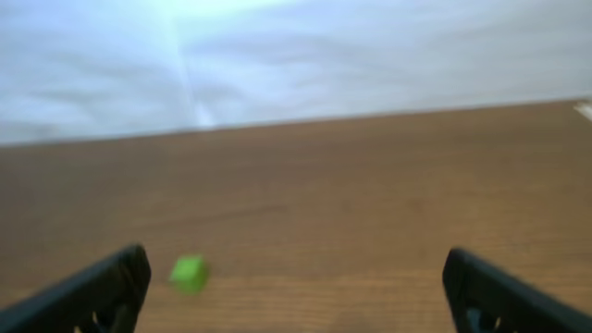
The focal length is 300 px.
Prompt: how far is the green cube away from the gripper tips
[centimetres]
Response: Estimated at 25.4 cm.

